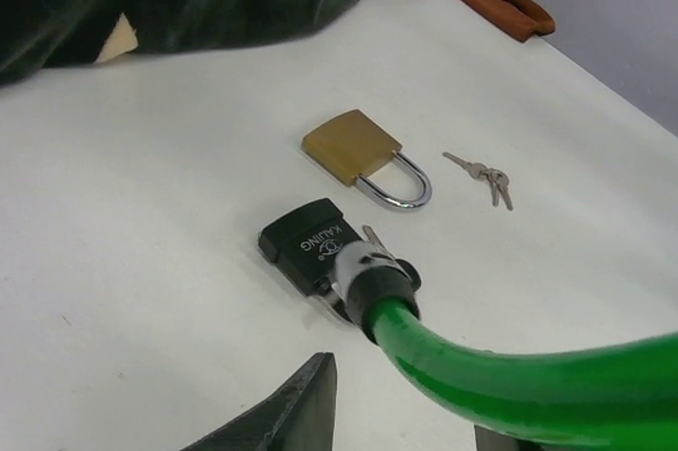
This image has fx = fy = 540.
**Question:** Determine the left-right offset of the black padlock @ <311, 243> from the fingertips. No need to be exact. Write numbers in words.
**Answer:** Fifty-nine millimetres left

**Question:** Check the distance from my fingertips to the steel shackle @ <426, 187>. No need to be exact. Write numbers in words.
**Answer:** Two hundred ninety-nine millimetres

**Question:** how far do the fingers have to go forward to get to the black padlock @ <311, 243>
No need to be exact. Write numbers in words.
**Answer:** One hundred fifty-eight millimetres

